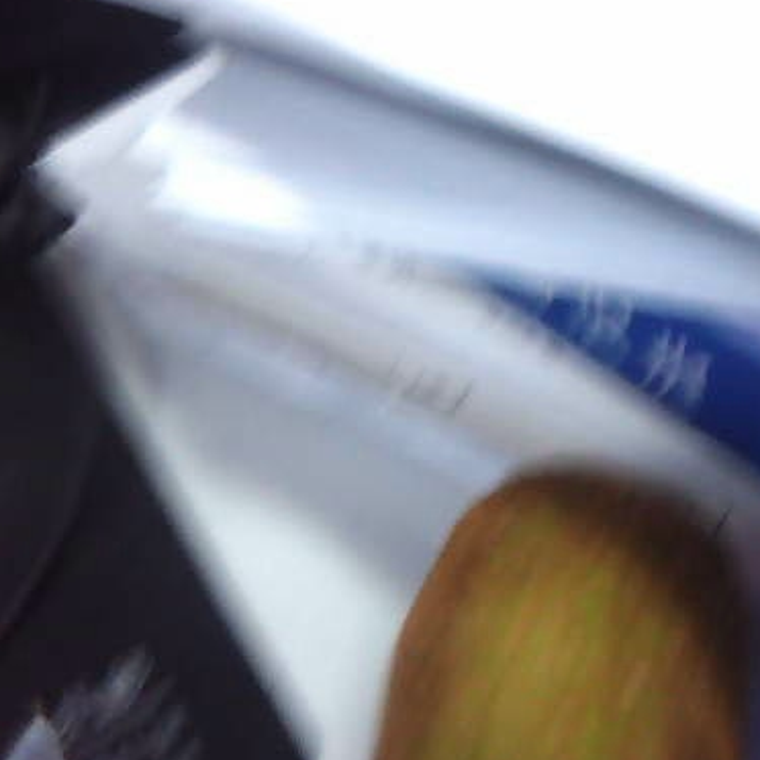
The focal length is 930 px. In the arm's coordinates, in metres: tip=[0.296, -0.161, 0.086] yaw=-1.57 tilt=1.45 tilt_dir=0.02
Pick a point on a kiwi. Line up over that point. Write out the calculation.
Kiwi: at (562, 714)
Where the gripper would land: below the image
Gap right in the image ≈ 0.013 m
Gap up in the image ≈ 0.015 m
Image right, in the arm's axes = (cos(yaw), sin(yaw)) = (cos(-1.57), sin(-1.57)) = (0.001, -1.000)
Image up, in the arm's axes = (-sin(yaw), cos(yaw)) = (1.000, 0.001)
Move = gap right × image right + gap up × image up = 0.013 × (0.001, -1.000) + 0.015 × (1.000, 0.001) = (0.015, -0.013) m
Goal = tip + move = (0.296, -0.161) + (0.015, -0.013) = (0.311, -0.174) m
Distance to move = √(0.015² + (-0.013)²) = 0.01985 m
Lined up already (within 0.02 m)? 0.01985 < 0.02, so yes
